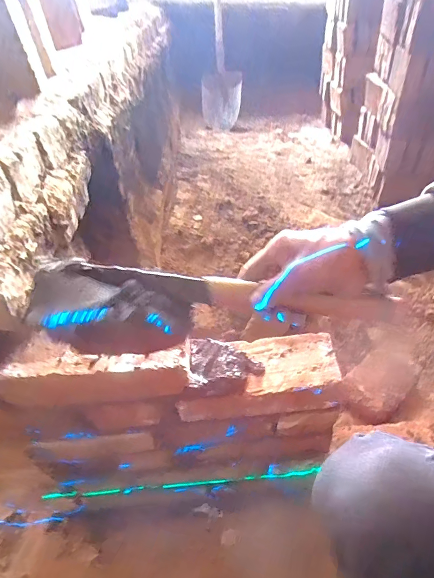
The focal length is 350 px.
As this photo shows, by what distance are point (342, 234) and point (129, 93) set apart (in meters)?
1.01

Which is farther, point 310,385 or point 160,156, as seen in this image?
point 160,156

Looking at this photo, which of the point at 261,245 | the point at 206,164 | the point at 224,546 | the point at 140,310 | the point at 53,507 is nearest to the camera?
the point at 140,310

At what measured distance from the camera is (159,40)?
2.43m

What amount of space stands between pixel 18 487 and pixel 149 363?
40.2 cm

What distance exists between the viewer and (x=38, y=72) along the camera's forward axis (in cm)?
65.2

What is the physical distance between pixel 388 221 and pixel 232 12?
7.574 feet

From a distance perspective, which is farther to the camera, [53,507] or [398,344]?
[398,344]

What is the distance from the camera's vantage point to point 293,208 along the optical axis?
5.208 feet

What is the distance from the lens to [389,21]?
1.59 meters

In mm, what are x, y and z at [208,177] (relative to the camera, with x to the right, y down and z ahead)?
(-16, -455, 1802)

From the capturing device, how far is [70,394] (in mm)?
458

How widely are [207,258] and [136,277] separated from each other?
855 mm

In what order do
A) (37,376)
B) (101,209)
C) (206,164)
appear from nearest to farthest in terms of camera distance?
(37,376)
(101,209)
(206,164)

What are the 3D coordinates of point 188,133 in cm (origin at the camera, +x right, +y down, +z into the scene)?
(-14.1, -88.9, 257.4)

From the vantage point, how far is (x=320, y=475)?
0.32 meters

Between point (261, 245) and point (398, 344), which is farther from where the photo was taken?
point (261, 245)

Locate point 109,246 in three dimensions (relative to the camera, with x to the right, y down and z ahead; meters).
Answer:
(-0.256, -0.081, 0.988)

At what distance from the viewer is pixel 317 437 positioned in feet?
1.72

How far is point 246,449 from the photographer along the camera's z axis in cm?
54.4

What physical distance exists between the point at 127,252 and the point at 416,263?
2.614ft

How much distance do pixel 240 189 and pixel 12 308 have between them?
4.585ft

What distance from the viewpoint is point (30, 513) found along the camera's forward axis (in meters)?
0.66
